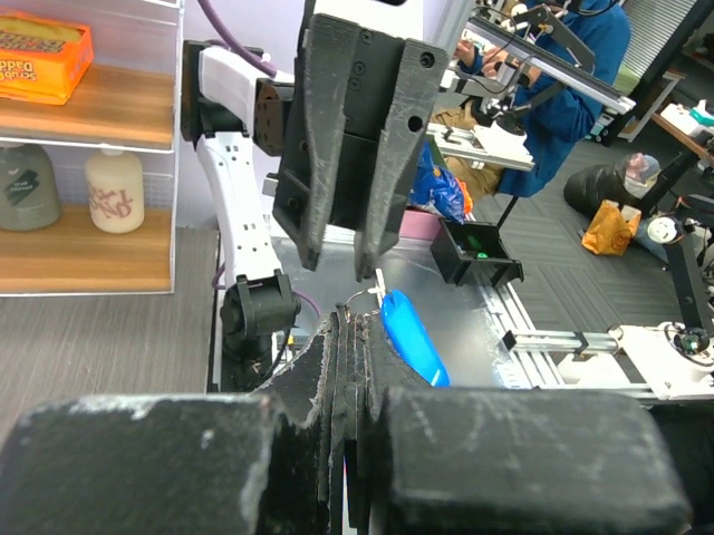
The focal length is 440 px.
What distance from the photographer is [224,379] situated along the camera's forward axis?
0.581 meters

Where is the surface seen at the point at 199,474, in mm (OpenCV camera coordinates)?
(-11, 14, 31)

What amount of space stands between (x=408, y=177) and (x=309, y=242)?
0.070 metres

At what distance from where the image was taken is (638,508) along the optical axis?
3.0cm

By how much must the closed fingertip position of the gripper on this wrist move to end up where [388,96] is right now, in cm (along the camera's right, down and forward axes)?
(1.9, -10.4, 6.7)

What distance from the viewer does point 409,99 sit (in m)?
0.204

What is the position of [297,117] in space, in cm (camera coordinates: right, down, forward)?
(-3.0, -7.6, 21.9)

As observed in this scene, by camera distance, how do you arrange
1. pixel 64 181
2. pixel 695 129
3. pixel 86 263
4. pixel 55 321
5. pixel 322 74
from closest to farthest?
pixel 322 74 < pixel 55 321 < pixel 86 263 < pixel 64 181 < pixel 695 129

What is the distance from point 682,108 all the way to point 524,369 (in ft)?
8.592

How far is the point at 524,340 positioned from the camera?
0.782 m

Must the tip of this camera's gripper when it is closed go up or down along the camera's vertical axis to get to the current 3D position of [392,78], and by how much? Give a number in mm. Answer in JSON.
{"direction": "up", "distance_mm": 112}

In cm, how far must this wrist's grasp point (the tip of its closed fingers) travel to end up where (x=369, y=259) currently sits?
3.2

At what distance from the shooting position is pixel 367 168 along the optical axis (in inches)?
8.88

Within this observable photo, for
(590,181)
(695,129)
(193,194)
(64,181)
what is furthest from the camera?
(590,181)

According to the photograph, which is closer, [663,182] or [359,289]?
[359,289]

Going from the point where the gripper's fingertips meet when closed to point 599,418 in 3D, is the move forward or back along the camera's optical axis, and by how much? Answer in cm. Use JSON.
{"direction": "back", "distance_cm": 11.6}

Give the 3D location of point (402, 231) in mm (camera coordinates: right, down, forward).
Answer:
(93, -82, 928)

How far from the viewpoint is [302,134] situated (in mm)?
220

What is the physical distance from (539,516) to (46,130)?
1.880 feet

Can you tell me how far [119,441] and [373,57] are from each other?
21.3 cm

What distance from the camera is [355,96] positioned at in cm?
21.5

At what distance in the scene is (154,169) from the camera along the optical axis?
0.714 meters

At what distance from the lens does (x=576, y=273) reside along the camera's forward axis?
8.730 feet

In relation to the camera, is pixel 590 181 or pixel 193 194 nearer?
pixel 193 194

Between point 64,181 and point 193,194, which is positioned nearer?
point 64,181

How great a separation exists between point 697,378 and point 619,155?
13.953ft

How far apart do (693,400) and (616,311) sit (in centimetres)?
189.8
